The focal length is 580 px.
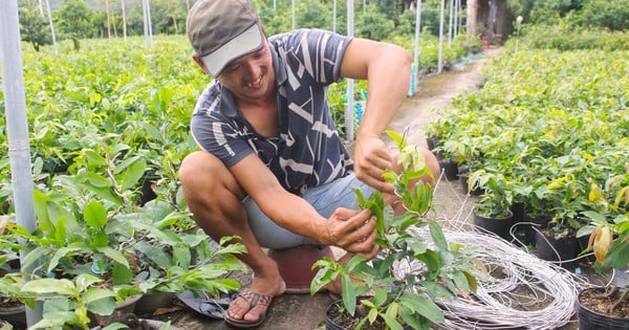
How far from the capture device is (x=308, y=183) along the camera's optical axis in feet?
8.02

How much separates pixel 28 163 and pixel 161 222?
0.42 meters

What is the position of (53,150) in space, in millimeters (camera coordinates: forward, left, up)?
(2922, 1324, 75)

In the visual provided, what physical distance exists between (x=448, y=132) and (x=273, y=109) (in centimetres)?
255

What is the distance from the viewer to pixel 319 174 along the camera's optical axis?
2.43 m

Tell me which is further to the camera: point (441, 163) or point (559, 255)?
point (441, 163)

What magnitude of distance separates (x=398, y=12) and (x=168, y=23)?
546 inches

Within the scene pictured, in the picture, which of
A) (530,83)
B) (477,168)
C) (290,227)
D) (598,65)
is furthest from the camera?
(598,65)

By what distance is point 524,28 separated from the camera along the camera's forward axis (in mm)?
23047

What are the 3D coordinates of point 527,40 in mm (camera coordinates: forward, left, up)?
(18438, -6839, 3999)

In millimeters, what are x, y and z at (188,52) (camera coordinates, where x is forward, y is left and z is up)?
(10984, 2413, 2142)

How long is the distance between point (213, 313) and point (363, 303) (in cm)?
79

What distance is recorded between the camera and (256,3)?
1777 cm

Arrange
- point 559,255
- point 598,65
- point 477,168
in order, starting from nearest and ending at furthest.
point 559,255, point 477,168, point 598,65

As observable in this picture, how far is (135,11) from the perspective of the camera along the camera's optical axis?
33.1 metres

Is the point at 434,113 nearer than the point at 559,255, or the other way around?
the point at 559,255

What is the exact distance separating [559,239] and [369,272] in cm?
141

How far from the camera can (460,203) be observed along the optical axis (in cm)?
378

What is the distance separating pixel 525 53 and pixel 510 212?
1057 cm

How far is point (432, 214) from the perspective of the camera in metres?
3.48

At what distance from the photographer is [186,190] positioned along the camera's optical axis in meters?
2.21

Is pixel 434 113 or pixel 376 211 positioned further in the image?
pixel 434 113

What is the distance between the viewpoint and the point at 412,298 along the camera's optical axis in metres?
1.64
